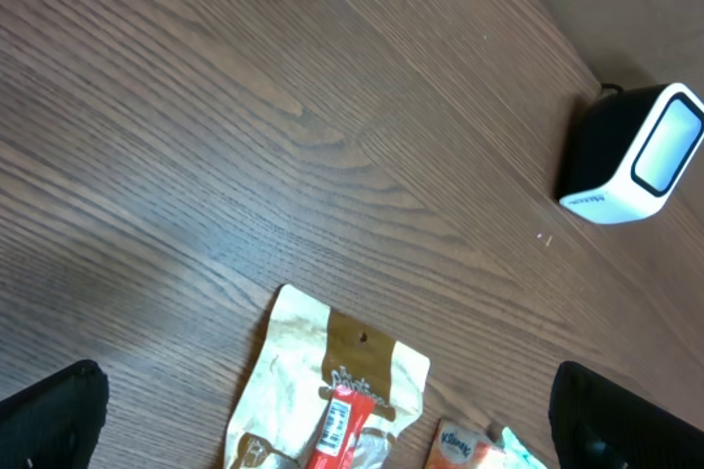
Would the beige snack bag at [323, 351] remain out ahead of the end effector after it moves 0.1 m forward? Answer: yes
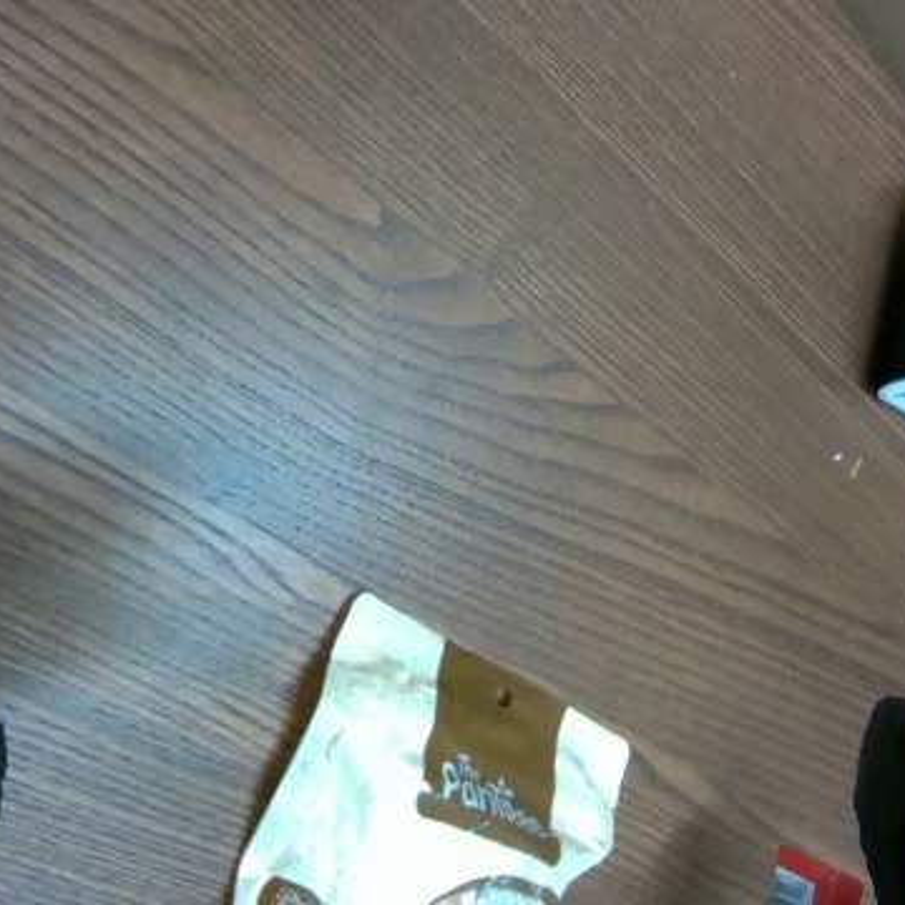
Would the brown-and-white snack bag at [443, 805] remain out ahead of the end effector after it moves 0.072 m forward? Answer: yes
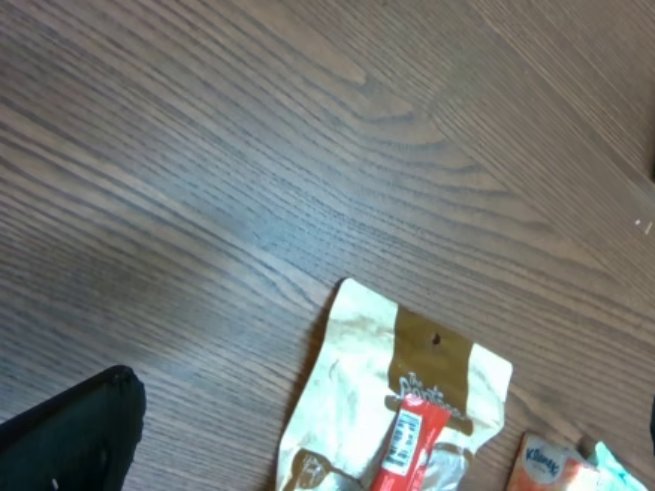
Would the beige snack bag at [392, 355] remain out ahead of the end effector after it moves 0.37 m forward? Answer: no
